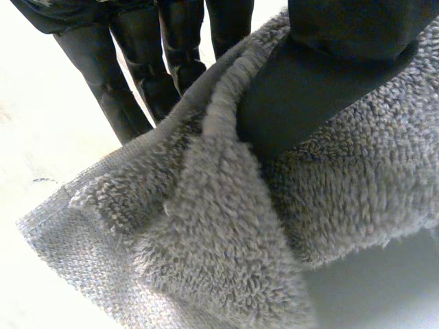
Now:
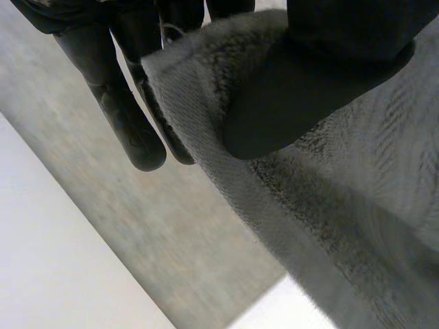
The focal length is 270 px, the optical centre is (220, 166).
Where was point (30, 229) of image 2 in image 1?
out of view
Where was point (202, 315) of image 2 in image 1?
out of view
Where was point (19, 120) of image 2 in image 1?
out of view
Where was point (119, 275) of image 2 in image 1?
out of view
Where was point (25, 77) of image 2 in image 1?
out of view
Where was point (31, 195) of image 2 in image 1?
out of view
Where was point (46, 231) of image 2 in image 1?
out of view
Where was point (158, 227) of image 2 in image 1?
out of view
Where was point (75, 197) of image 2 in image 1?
out of view
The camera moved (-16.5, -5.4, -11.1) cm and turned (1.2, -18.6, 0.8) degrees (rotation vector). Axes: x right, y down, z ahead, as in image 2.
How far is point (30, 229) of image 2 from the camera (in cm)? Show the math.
Match in image 1: out of view, so can't triangulate
Depth by eye ~ 61.6 cm
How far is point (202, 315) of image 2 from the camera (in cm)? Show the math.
Match in image 1: out of view, so can't triangulate
Depth by eye ~ 68.3 cm
